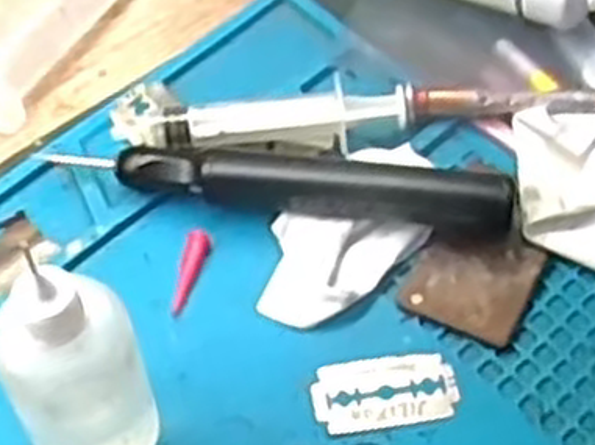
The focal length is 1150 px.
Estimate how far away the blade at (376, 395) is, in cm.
34.0
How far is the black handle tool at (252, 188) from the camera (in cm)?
36.2
